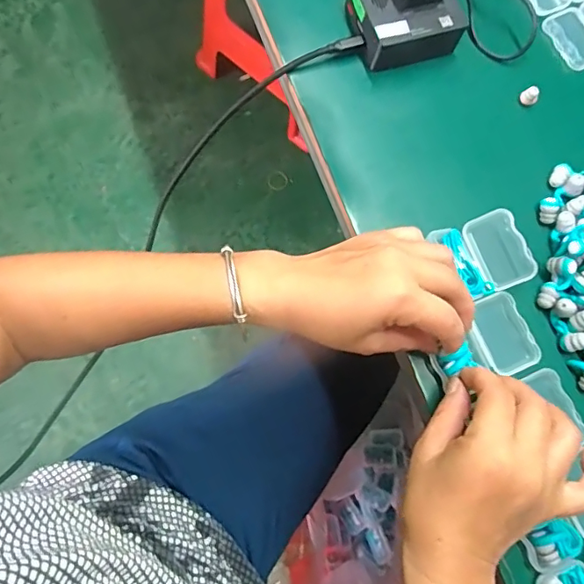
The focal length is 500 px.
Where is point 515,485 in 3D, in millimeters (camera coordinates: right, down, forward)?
(118, 102, 270)

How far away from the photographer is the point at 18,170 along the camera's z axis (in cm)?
113.1

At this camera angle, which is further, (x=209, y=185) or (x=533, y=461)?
(x=209, y=185)

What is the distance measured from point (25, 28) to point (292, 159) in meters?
0.73

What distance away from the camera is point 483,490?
10.65 inches

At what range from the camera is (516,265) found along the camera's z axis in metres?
0.37

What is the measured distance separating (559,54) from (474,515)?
1.270 feet

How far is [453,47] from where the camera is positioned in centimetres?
41.5

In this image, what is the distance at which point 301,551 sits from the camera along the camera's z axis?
0.56m

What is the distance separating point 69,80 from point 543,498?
1279 mm

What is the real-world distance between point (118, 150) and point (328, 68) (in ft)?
2.88

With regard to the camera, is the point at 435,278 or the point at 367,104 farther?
the point at 367,104

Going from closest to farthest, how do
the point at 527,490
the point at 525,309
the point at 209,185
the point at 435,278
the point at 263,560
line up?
the point at 527,490 → the point at 435,278 → the point at 525,309 → the point at 263,560 → the point at 209,185

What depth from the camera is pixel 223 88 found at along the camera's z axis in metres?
1.20

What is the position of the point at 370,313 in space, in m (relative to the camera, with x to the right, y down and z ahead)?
(0.045, 0.012, 0.293)

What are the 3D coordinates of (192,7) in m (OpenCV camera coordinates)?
(-0.247, -0.710, 1.235)

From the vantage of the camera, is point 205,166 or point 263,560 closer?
point 263,560

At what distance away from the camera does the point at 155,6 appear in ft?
4.05

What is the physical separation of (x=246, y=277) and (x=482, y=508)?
185mm

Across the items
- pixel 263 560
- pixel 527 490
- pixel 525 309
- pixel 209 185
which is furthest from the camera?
pixel 209 185

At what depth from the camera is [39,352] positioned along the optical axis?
0.33m

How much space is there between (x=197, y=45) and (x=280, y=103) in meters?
0.26

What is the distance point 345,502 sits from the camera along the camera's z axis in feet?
2.98
